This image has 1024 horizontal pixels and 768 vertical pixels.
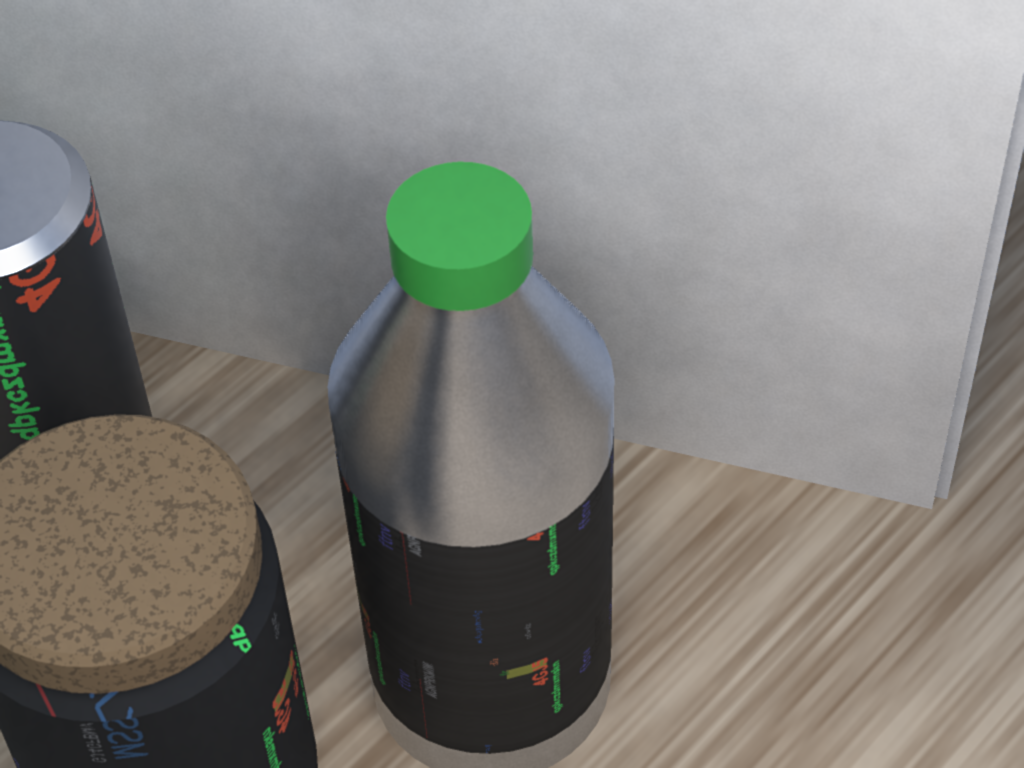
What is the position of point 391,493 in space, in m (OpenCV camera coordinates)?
(-0.026, 0.024, 0.483)

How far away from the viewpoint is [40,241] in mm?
520

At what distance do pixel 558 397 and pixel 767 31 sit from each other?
10.1 centimetres

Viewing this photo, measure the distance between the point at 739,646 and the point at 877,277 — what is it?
0.364ft

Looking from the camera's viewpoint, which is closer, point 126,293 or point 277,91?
point 277,91

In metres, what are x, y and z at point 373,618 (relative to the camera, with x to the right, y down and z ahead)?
(-0.034, 0.058, 0.540)

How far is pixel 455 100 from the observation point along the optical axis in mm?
554

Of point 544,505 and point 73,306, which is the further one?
point 73,306

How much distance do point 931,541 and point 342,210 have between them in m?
0.189

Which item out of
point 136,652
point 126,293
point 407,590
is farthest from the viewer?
point 126,293

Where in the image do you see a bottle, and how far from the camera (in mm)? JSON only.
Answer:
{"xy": [477, 483], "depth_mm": 475}

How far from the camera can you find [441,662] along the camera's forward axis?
532 mm

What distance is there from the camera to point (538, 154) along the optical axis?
560mm

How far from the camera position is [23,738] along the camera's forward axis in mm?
500

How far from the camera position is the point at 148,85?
22.99 inches

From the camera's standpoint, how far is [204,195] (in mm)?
613

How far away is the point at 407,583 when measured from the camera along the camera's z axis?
0.510m

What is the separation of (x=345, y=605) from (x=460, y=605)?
10.8cm
